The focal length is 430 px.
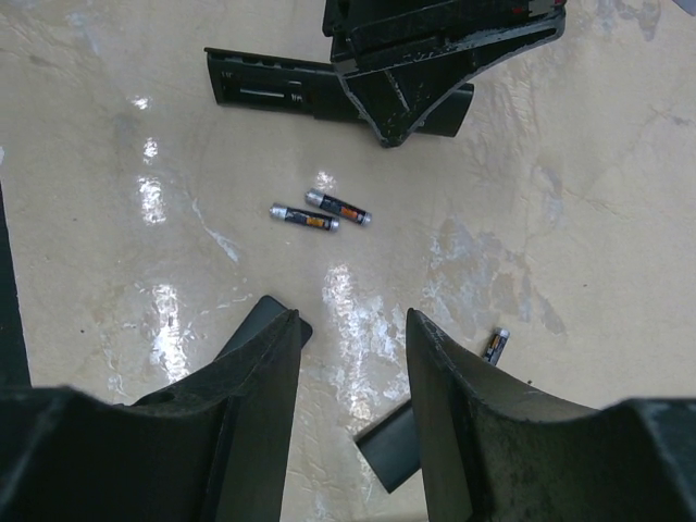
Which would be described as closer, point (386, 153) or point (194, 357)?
point (194, 357)

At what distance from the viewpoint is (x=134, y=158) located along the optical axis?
10.02 inches

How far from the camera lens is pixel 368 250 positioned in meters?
0.277

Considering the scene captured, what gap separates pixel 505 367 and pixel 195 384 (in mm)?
251

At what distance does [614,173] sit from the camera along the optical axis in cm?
31.3

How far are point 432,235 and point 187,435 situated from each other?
0.249 meters

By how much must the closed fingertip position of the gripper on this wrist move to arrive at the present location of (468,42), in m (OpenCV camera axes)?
(0.049, -0.113, 0.030)

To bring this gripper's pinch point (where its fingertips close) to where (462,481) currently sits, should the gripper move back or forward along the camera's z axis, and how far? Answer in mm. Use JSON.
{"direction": "back", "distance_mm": 79}

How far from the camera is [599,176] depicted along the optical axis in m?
0.310

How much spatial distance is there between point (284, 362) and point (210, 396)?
39 mm

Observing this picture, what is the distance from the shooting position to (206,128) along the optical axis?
26.2 cm

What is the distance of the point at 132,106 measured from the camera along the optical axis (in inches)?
10.05

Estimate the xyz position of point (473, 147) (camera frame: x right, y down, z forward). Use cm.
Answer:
(8.0, -8.3, 29.3)

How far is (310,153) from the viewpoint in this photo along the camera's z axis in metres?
0.273

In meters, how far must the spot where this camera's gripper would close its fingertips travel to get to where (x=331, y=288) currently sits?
0.124

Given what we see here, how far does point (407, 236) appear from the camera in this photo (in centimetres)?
28.2

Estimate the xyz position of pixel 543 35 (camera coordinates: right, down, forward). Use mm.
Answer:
(77, -95, 174)

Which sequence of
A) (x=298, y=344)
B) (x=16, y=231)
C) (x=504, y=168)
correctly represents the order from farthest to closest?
(x=504, y=168)
(x=16, y=231)
(x=298, y=344)

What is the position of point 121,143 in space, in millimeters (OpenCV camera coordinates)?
(-141, -75, 253)

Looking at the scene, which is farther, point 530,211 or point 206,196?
point 530,211

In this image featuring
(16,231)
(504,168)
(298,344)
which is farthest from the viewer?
(504,168)

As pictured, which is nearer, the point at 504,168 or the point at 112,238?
the point at 112,238

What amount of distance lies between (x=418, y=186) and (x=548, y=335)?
138 mm

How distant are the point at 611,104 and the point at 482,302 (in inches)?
7.11

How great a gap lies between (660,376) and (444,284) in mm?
182

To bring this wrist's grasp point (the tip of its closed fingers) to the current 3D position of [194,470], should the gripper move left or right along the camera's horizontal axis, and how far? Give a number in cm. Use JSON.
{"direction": "left", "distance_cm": 2.0}

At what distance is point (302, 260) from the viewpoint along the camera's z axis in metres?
0.270
